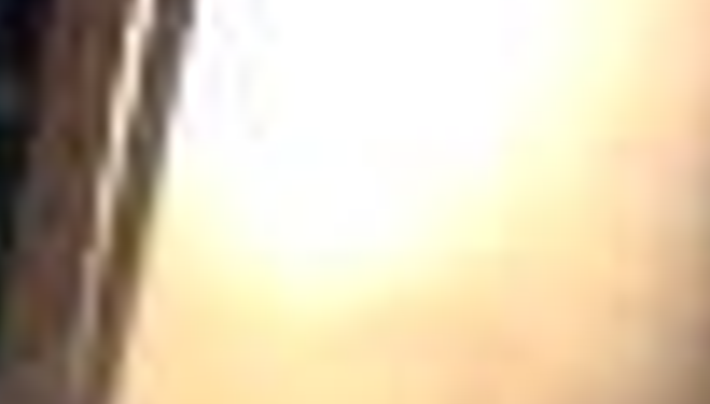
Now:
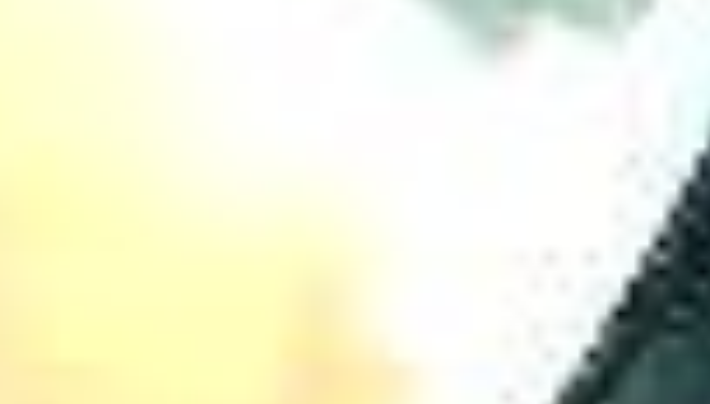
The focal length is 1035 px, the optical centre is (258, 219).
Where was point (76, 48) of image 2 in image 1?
out of view
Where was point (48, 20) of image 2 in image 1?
out of view
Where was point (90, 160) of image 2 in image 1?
out of view
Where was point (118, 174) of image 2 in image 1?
out of view
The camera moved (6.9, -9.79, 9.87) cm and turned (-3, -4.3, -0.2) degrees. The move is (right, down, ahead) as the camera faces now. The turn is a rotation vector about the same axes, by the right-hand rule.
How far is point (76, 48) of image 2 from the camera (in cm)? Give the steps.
Match in image 1: out of view, so can't triangulate
Depth ≈ 12.4 cm
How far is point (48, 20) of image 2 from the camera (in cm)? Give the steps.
Match in image 1: out of view, so can't triangulate
Depth ≈ 12.5 cm
